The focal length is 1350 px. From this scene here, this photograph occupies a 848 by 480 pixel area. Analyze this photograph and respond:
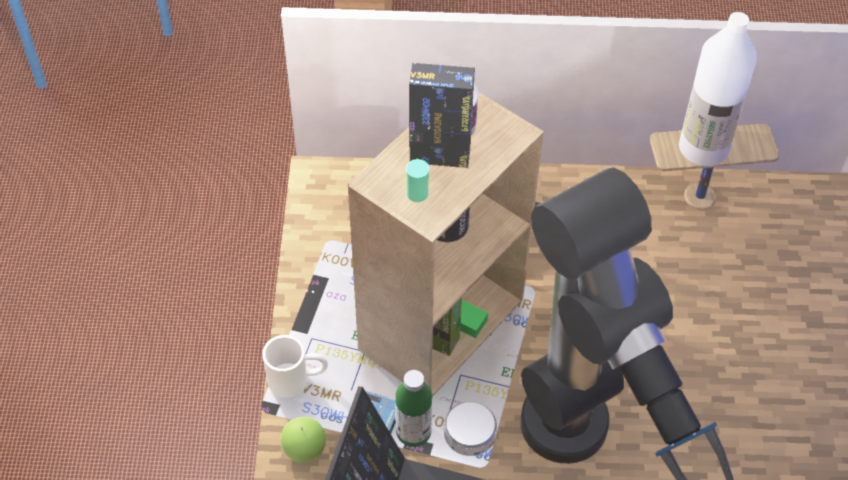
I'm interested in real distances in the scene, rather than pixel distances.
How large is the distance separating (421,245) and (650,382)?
0.368 m

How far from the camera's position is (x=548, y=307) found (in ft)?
7.707

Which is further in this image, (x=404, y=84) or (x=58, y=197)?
(x=58, y=197)

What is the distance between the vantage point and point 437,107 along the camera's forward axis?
1849 mm

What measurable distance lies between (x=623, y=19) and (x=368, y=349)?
74.3 centimetres

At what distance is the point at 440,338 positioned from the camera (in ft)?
7.382

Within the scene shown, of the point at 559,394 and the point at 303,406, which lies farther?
the point at 303,406

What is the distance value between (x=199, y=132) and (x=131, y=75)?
11.40 inches

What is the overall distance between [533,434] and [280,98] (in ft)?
5.748

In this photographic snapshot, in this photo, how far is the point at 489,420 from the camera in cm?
217.9

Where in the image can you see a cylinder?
(417,181)

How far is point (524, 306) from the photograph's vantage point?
2.349m

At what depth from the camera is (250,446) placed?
10.034 feet

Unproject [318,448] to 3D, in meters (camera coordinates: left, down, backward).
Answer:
(0.166, 0.329, -2.136)

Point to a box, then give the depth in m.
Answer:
(440,114), 1.860 m

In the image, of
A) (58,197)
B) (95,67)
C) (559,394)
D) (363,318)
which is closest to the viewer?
(559,394)

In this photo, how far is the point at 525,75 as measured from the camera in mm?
2511

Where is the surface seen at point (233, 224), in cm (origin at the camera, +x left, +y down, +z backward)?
(48.2, -3.9, -342.2)

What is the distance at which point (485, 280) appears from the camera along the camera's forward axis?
2373 mm
